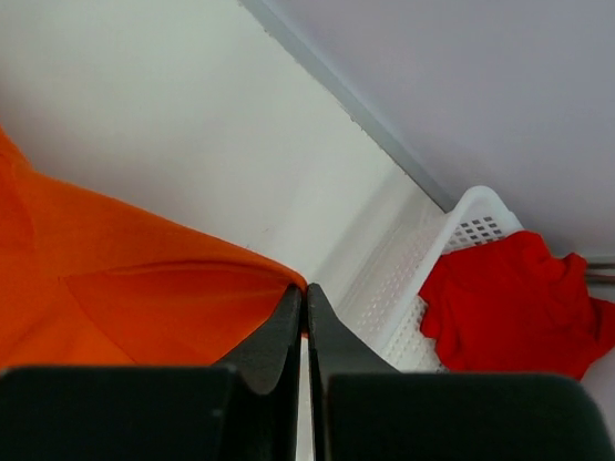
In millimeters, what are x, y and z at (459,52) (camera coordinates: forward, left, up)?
(381, -133, 156)

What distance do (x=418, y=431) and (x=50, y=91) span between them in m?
0.394

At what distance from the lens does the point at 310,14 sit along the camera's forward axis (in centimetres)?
43.1

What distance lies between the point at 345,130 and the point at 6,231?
0.337 m

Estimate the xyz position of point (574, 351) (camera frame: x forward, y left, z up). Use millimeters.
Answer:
(476, -300, -136)

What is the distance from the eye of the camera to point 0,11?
32.8cm

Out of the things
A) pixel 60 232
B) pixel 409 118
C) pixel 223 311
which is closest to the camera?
pixel 223 311

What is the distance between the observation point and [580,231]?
19.51 inches

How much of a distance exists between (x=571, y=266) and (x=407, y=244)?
0.189 meters

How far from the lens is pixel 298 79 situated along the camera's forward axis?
459 millimetres

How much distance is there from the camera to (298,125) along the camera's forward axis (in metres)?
0.454

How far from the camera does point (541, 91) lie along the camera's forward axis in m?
0.371

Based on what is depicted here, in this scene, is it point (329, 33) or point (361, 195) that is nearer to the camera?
point (329, 33)

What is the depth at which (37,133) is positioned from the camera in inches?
13.11

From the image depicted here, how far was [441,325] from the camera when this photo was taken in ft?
1.635

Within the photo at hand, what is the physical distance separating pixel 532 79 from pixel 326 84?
0.669ft

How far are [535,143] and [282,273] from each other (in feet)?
1.198

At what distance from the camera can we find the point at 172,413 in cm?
3.1

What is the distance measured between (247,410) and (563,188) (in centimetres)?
49.7

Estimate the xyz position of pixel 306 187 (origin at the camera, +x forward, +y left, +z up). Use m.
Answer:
(0.453, 0.001, 0.044)

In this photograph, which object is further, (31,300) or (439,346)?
(439,346)

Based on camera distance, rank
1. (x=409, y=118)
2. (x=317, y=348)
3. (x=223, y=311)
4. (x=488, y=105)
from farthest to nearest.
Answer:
(x=409, y=118)
(x=488, y=105)
(x=223, y=311)
(x=317, y=348)

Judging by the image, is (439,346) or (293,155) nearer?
(293,155)
